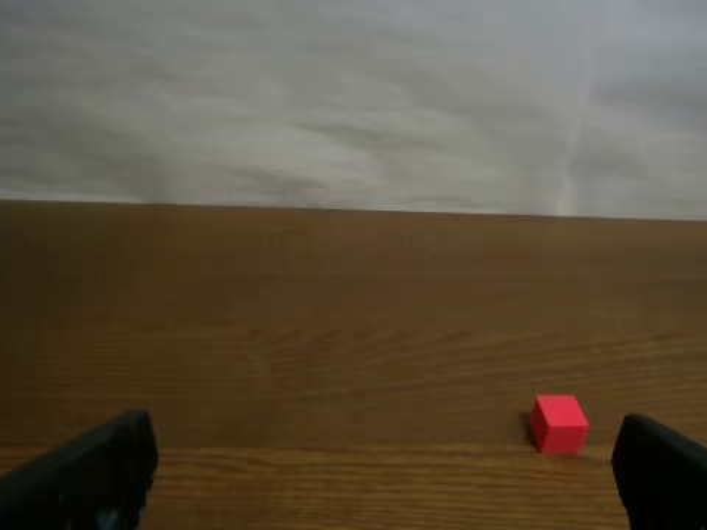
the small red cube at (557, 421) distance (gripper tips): 240 millimetres
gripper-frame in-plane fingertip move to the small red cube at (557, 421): right: 102 millimetres / down: 147 millimetres
